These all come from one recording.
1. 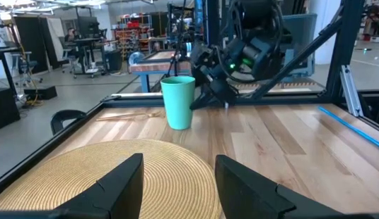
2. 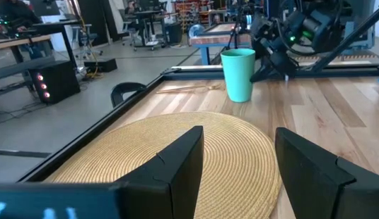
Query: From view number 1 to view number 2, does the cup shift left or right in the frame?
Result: Right.
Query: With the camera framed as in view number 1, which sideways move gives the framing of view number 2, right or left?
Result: Left.
